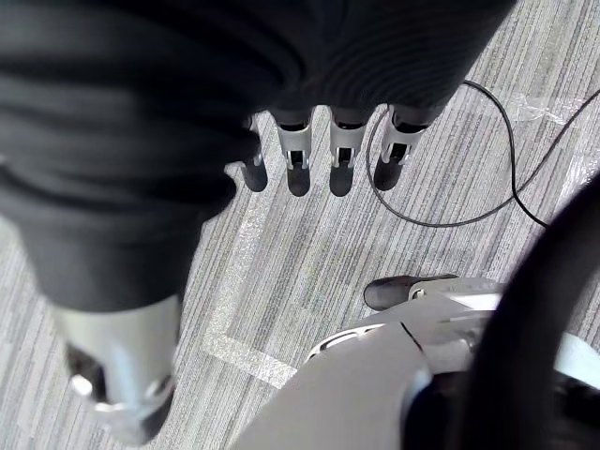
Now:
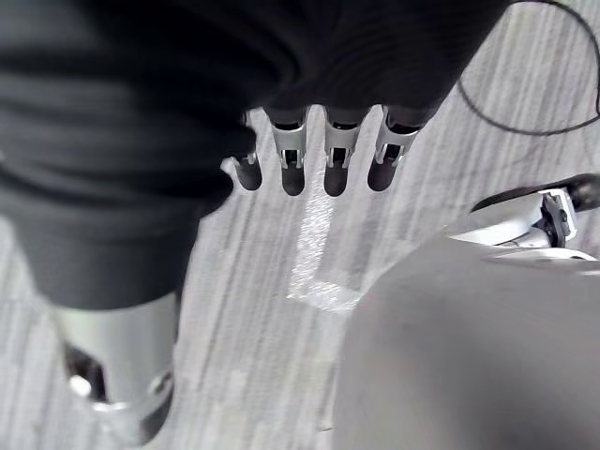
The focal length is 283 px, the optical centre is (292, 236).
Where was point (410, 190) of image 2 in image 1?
[316, 258]
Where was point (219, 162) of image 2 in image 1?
on the gripper
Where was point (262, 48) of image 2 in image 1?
on the gripper
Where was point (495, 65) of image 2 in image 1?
hidden
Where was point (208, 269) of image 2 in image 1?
hidden
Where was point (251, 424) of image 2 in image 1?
out of view
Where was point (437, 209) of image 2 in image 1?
[337, 278]
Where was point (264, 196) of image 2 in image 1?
hidden
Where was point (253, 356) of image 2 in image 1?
hidden
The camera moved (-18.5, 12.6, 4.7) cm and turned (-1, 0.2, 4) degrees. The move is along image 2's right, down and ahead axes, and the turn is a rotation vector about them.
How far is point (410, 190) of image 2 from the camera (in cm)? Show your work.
Same point in image 1: (316, 258)
Lens distortion: small
Corrected for the turn = (316, 258) rotated by (1, -0.2, -4) degrees = (316, 251)
Parallax in x = 316 - 410 = -94 px
Pixels from centre = 316 - 292 = 24 px
Depth = (focal length * move right - pixels from centre * move ahead) / parallax = (283 * (-18.5) - 24 * 4.7) / (-94) = (-5235.5 - 112.8) / (-94) = -5348.3 / (-94) = 56.9 cm
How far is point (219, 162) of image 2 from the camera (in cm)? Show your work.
Same point in image 1: it moves with the camera, so can't triangulate
Estimated depth ≈ 6.0 cm
